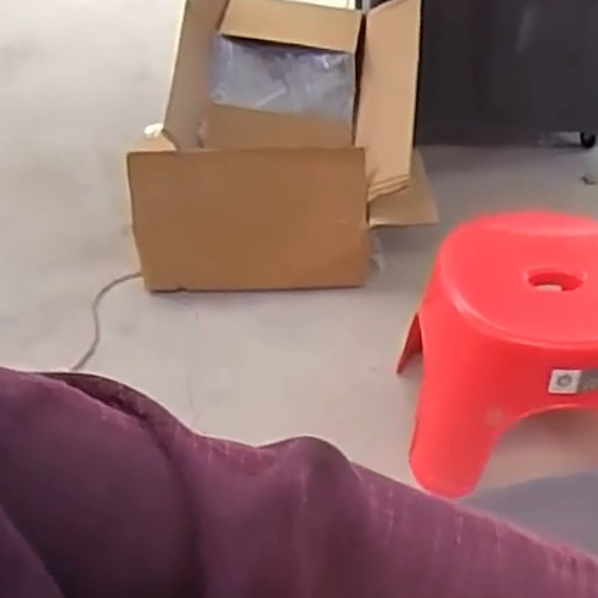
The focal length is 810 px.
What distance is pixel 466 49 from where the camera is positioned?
59.08 inches

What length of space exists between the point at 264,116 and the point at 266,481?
107.0 cm

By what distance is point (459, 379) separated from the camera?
1008 mm

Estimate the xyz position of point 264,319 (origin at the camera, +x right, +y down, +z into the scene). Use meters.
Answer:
(-0.056, 0.035, 1.382)

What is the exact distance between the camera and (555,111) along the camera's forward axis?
5.220 feet

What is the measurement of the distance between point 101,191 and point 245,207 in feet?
1.435

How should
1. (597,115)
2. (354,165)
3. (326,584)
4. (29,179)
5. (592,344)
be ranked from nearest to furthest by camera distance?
(326,584), (592,344), (354,165), (597,115), (29,179)

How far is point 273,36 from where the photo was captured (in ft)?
4.679

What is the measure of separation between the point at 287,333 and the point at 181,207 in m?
0.267

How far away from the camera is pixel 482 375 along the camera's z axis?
38.72 inches

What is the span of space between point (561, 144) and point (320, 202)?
2.045ft

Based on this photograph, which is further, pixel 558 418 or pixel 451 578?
pixel 558 418

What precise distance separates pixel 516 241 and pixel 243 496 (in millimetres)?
750

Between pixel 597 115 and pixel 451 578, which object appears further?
pixel 597 115

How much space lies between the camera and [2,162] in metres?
1.880

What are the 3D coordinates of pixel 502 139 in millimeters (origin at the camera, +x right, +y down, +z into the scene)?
(423, -330, 1670)

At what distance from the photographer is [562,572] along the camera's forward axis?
1.083ft

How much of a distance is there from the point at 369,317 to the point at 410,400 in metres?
0.167

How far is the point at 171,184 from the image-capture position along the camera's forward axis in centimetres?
134.1

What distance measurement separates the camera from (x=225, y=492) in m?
0.307

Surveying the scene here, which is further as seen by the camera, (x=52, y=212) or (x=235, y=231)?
(x=52, y=212)

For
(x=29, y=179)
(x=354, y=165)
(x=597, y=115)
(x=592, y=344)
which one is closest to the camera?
(x=592, y=344)

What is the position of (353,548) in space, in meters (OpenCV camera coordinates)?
(0.022, 0.100, 0.319)
